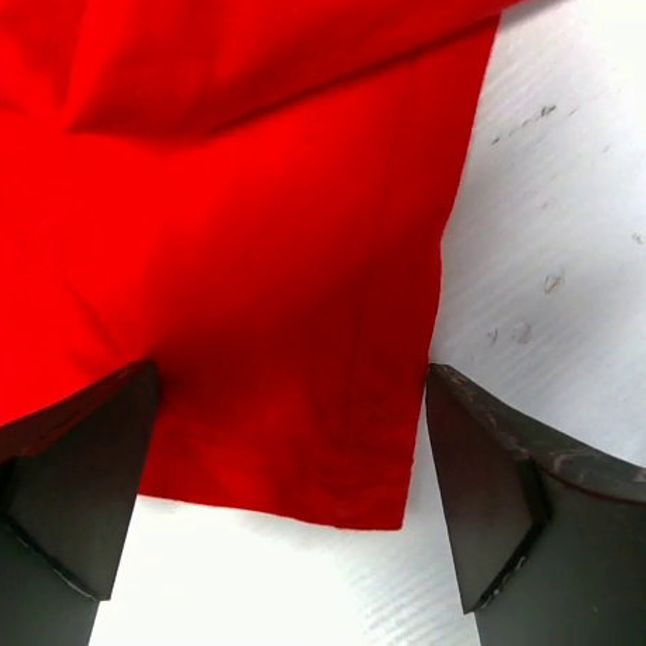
**Question:** Is the pinched red t-shirt at (193, 171) to your left, gripper-wise? (Y/N)
**Answer:** Y

